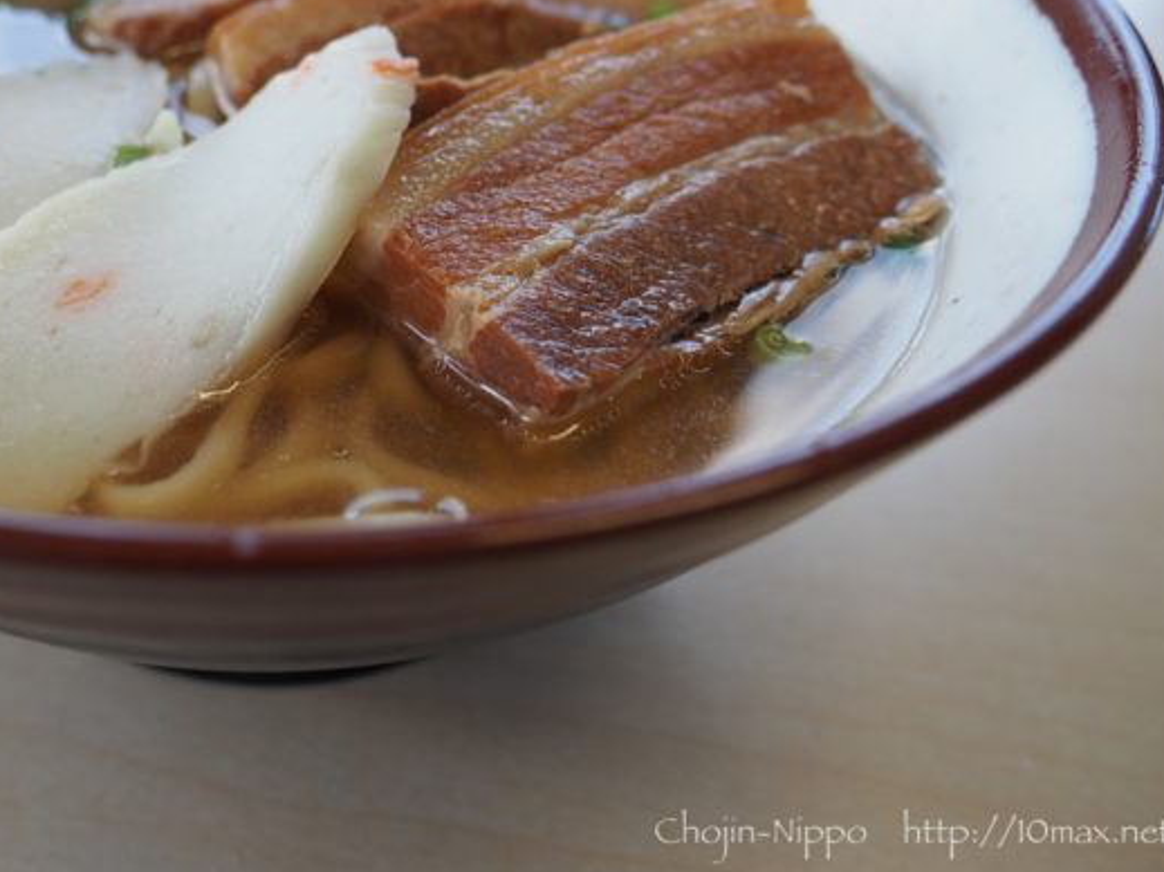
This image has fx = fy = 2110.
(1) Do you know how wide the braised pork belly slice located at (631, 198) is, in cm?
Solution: roughly 3.8 cm
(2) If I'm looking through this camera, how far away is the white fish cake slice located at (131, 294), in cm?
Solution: I'd say 22.4 cm.
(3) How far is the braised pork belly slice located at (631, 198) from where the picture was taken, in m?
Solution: I'd estimate 0.240 m.
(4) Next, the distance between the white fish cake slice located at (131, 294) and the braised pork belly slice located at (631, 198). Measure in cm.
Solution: The distance is about 5.9 cm.
